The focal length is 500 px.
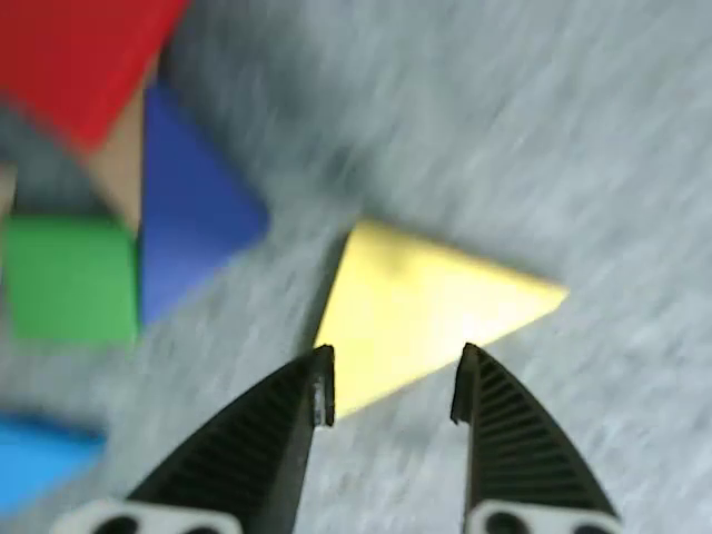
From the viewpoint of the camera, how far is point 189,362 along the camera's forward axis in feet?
0.539

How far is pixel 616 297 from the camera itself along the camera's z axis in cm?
16.8

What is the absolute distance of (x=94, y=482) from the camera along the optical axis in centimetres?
17.2

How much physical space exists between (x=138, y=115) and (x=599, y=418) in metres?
0.176

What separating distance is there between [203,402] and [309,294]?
0.052m

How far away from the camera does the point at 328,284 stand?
16.0 centimetres

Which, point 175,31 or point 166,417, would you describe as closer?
point 175,31

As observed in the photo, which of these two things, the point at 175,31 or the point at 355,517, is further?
the point at 355,517

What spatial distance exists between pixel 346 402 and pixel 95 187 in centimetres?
10.2

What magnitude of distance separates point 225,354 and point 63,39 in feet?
0.322

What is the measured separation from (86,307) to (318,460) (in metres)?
0.090

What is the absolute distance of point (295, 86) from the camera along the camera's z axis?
0.474 ft

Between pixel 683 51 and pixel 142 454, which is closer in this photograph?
pixel 683 51

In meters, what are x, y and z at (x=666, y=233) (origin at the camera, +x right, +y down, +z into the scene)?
(0.096, -0.011, 0.163)

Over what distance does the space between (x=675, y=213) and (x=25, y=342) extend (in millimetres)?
212

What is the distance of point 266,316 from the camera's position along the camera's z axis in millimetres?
162

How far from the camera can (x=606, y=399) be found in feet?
0.578

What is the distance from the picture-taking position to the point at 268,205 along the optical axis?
0.501ft

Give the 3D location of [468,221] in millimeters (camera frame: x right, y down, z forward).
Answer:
(31, -14, 158)

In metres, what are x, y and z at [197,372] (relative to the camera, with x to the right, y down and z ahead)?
(-0.056, 0.034, 0.165)

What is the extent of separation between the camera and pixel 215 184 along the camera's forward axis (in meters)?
0.141
